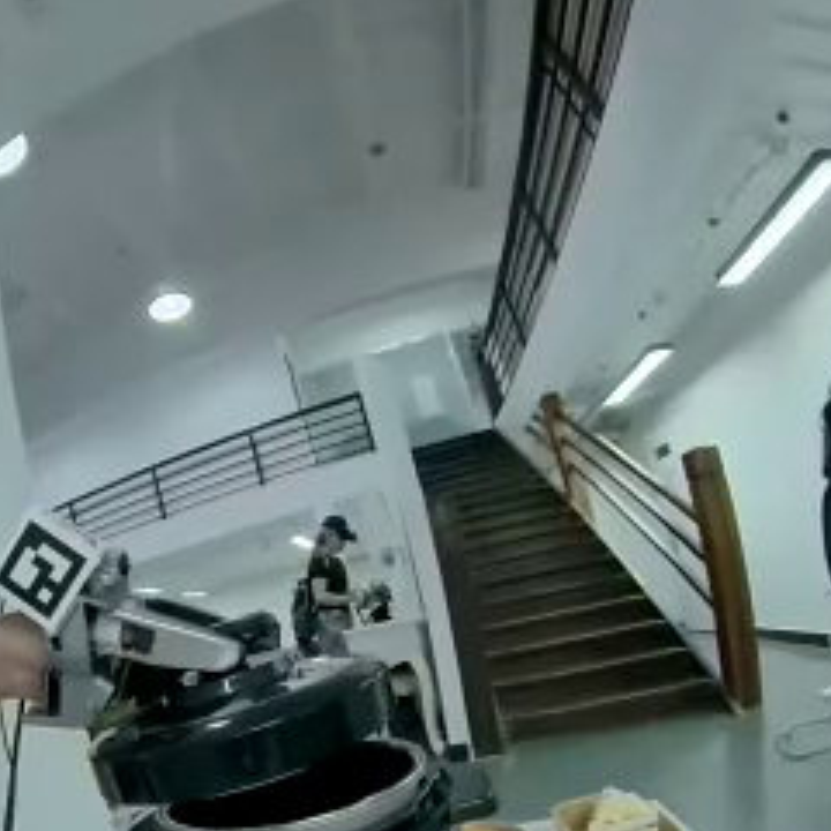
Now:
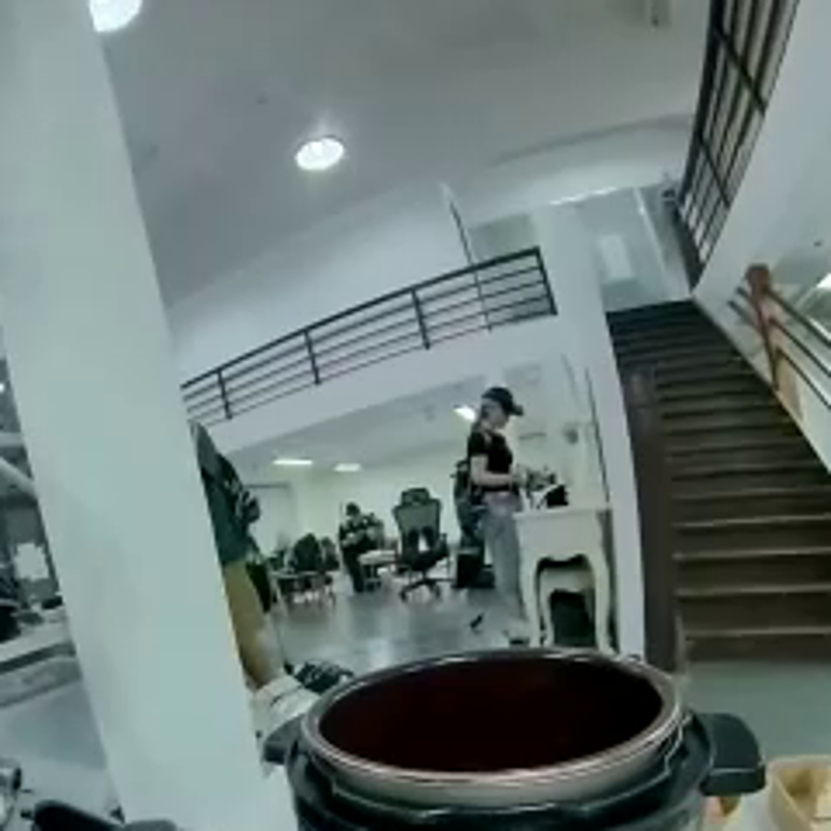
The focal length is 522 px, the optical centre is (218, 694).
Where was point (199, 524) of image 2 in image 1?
hidden
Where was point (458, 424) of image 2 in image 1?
[294, 551]
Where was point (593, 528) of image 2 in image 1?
[414, 637]
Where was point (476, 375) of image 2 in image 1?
[306, 508]
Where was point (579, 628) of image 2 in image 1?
[413, 726]
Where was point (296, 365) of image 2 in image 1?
[143, 500]
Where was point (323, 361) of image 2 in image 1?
[169, 497]
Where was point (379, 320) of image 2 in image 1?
[219, 459]
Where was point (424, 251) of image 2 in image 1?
[258, 397]
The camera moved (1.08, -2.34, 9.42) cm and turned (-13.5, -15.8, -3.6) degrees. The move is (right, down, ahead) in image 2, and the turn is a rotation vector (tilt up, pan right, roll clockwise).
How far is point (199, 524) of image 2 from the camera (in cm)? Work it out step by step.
In image 1: hidden, so can't triangulate
Depth: about 102.0 cm
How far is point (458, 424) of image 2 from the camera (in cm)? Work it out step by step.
In image 1: (294, 551)
Lens distortion: too large to triangulate
Depth: about 577.1 cm
